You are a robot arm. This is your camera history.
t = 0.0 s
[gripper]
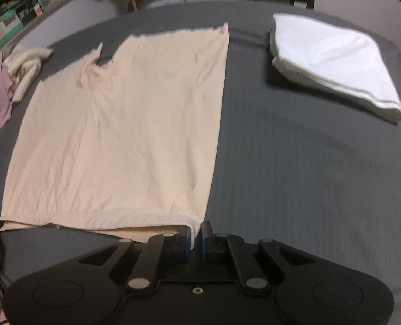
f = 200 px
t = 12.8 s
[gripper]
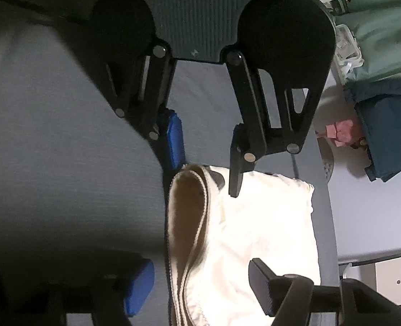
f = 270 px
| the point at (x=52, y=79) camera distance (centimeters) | 12.6 |
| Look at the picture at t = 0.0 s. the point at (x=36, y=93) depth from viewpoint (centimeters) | 31.0 |
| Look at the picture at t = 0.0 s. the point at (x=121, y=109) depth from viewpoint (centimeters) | 22.3 |
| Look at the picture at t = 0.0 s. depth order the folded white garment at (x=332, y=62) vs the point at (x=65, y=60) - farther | point at (x=65, y=60) |
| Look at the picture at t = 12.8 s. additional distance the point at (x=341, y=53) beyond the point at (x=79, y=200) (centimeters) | 104.7 |
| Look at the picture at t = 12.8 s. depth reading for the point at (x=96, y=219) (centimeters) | 12.7 |
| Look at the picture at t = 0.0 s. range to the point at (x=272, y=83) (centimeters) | 21.3 |
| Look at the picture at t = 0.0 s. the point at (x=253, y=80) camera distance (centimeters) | 21.7 |
